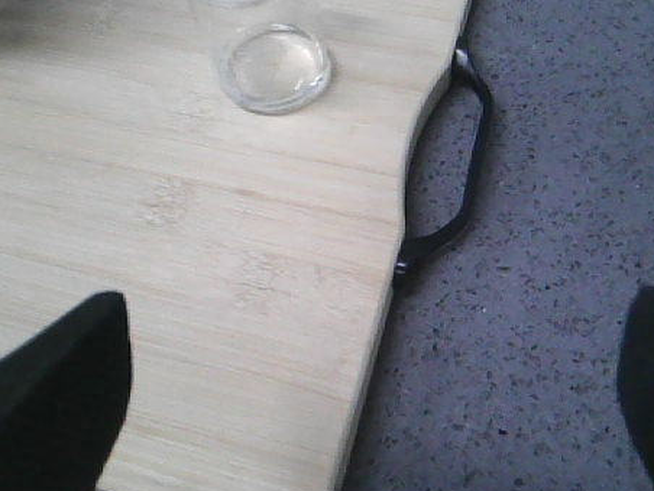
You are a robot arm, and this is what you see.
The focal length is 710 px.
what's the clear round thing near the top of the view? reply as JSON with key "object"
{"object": "clear glass or plastic container"}
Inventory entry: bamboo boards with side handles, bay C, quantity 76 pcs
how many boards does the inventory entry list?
76 pcs
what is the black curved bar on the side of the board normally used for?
It's a handle for lifting and carrying the board.
How much space is there between your fingertips and the black handle at 479,147?
6.2 in
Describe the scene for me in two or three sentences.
A light wooden board with a black handle on its side lies on a dark speckled surface. A clear round container stands on the board near the top of the view. Dark gripper fingers show at the left and right edges.
